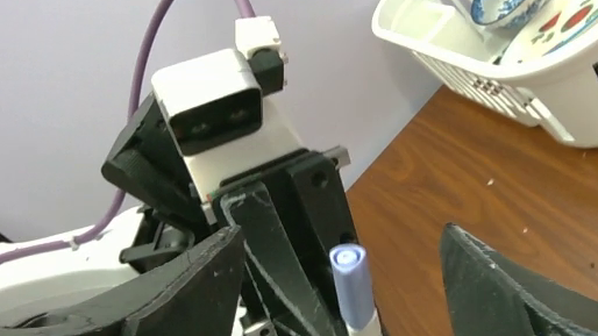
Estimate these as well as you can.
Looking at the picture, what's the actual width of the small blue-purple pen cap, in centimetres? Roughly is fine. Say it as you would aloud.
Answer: one centimetre
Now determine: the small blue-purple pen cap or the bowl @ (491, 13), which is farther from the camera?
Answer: the bowl
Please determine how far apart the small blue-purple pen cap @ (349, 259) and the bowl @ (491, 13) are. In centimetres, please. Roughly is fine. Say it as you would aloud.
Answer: sixty-one centimetres
